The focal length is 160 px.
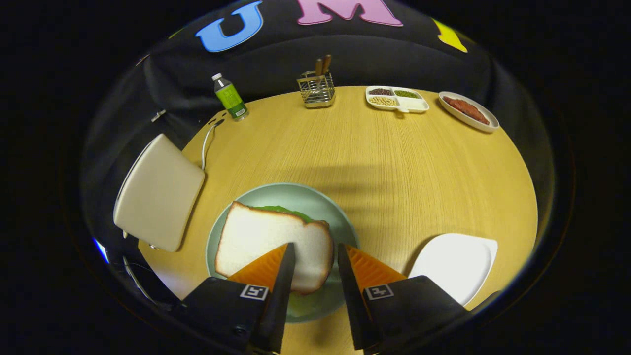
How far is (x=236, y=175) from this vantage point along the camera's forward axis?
292 mm

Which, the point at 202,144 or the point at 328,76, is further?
the point at 202,144

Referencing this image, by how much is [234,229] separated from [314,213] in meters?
0.10

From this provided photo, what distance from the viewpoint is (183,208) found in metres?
0.22

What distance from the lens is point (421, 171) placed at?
0.21m

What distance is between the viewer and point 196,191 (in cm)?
26.4

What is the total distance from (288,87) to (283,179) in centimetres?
48.8

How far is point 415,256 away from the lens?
0.489ft

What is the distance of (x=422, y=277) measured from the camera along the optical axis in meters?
0.07

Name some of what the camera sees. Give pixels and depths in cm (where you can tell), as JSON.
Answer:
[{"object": "white tray", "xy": [456, 263]}, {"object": "greens", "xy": [283, 210]}, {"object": "counter", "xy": [394, 162], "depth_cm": 23.0}, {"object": "green plate", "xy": [340, 222], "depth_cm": 17.2}, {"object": "bread slice", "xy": [268, 246], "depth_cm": 14.4}]

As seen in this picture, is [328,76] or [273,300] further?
[328,76]

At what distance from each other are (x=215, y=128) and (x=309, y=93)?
390 mm

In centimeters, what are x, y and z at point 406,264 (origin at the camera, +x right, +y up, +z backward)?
(10.1, -10.7, -14.7)

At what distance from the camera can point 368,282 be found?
78mm

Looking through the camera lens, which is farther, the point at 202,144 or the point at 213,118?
the point at 213,118

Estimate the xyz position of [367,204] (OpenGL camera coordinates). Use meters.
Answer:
(0.062, -0.031, -0.204)

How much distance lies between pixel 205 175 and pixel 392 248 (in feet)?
1.34

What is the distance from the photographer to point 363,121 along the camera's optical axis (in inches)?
12.03
